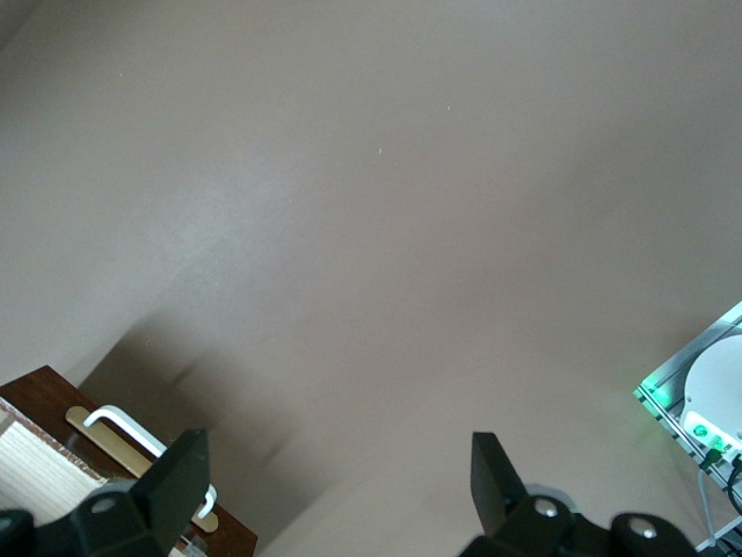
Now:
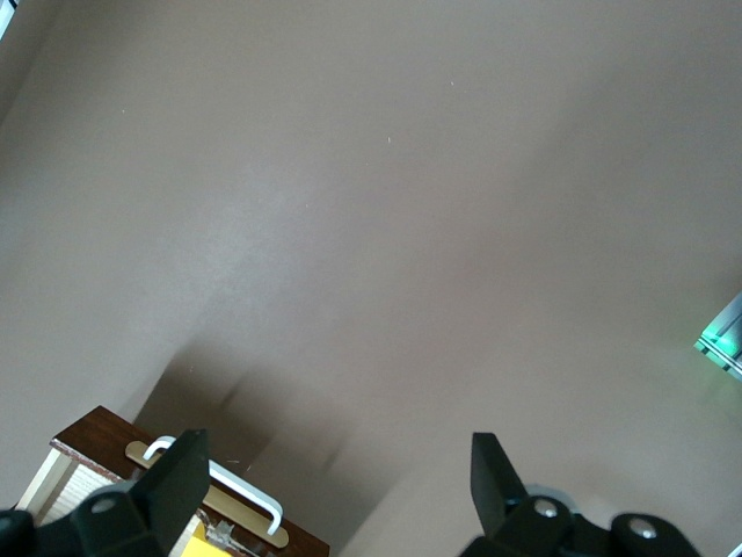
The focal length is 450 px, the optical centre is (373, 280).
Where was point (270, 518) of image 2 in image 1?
[204, 502]
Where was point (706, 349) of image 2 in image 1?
[643, 398]
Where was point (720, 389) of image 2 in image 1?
[649, 436]
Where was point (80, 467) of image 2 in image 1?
[15, 424]
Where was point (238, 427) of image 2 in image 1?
[185, 406]
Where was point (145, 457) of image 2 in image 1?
[85, 424]
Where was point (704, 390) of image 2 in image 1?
[636, 439]
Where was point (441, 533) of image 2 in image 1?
[368, 537]
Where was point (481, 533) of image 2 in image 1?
on the gripper
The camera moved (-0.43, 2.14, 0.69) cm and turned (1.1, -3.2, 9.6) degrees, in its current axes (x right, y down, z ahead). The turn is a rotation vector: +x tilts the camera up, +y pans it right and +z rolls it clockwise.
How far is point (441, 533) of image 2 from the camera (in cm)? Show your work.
Same point in image 1: (368, 537)
Lens distortion: small
With the camera's turn undone = (368, 537) rotated by (-1.1, 3.2, -9.6) degrees = (437, 545)
Parallax in y = 545 - 533 = 12 px
Pixels from centre = 545 - 280 = 265 px
Depth = (focal length * move down - pixels from centre * move ahead) / parallax = (450 * 2.14 - 265 * 0.69) / 12 = (963 - 182.85) / 12 = 780.15 / 12 = 65.0 cm
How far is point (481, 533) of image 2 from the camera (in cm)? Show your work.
Same point in image 1: it moves with the camera, so can't triangulate
Depth: about 65.7 cm
